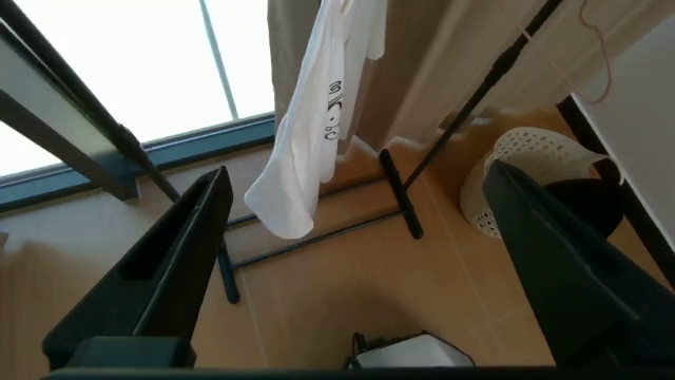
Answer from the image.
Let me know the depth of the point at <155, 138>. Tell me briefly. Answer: It's about 1.41 meters away.
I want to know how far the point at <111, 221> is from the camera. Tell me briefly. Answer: It's roughly 1.30 meters from the lens.
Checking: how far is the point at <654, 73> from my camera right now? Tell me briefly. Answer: About 1.35 meters.
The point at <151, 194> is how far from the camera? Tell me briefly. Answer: It's about 1.36 meters away.
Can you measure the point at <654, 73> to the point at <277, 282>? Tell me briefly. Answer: Best guess: 1.67 meters.
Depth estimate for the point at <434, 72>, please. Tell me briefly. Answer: Depth: 1.13 meters.
